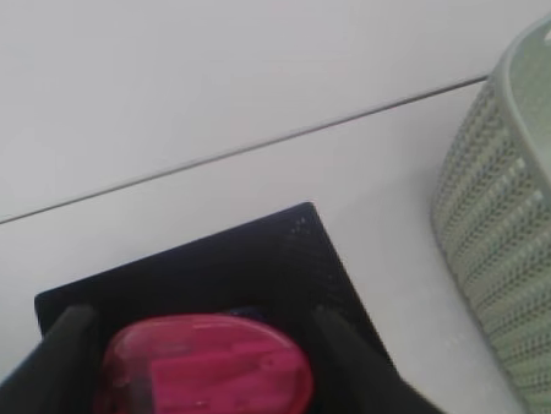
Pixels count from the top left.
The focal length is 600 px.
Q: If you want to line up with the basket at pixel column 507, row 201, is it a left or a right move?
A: Right, as far as I can tell.
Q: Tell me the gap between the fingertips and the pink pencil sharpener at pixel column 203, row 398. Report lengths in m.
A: It measures 0.026 m.
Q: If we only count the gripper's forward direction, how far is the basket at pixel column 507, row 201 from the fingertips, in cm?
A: That'd be 8.3 cm.
